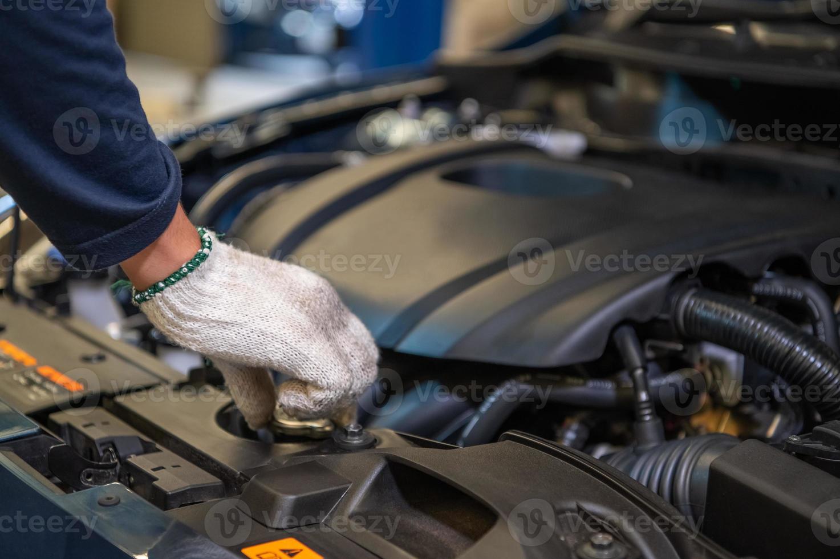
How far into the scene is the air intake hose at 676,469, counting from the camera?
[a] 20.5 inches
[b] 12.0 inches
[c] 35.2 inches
[c]
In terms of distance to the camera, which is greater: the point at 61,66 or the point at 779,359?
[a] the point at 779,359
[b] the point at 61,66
[a]
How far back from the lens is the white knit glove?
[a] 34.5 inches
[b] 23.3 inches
[a]
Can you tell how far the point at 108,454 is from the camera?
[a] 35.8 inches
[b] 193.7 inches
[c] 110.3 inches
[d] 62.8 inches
[a]
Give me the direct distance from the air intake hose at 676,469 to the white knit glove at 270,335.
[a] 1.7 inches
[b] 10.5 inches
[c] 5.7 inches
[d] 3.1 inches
[b]
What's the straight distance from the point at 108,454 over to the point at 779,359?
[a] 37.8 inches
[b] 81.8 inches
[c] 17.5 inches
[c]
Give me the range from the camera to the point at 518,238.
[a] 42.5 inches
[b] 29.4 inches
[a]
